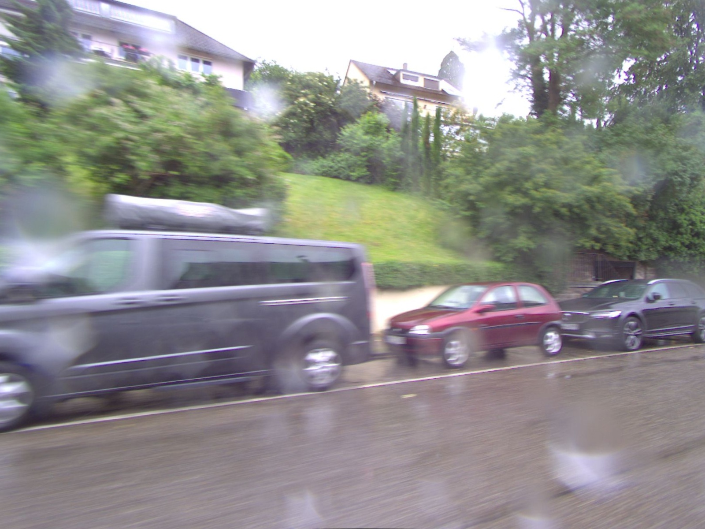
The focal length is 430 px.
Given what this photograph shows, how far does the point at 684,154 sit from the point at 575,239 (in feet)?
21.2

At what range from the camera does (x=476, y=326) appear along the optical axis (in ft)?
24.0

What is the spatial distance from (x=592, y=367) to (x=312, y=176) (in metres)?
17.2

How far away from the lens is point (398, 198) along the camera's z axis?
1916 centimetres

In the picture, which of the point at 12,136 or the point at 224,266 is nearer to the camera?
the point at 224,266

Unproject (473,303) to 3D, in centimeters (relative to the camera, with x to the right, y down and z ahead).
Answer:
(248, 77, 885)

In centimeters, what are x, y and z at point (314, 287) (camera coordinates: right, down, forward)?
(-50, 29, 574)

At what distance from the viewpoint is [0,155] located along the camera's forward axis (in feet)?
27.6

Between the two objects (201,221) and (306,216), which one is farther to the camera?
(306,216)

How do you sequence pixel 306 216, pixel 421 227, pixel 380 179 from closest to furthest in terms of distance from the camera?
pixel 306 216, pixel 421 227, pixel 380 179

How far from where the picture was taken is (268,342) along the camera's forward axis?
533 cm

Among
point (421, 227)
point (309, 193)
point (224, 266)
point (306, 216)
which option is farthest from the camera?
point (309, 193)

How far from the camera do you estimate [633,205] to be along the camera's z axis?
14.3m

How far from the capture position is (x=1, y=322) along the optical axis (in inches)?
164

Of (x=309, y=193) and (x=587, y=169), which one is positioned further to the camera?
(x=309, y=193)

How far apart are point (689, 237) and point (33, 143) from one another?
22.4 m

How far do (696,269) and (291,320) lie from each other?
20581mm

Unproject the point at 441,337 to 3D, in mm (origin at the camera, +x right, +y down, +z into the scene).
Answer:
(1460, 1151, 7054)

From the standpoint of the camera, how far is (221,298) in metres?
5.06

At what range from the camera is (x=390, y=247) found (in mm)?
12673

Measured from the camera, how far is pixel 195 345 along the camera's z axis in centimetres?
488

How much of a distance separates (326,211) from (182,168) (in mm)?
6314

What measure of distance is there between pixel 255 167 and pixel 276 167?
189 centimetres
